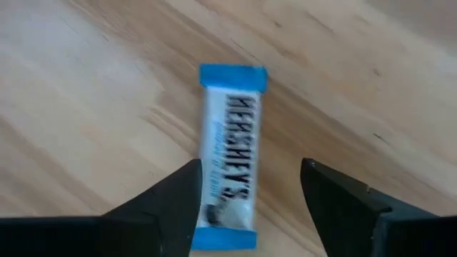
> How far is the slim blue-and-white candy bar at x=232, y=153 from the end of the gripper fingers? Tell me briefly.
Roughly 1.5 cm.
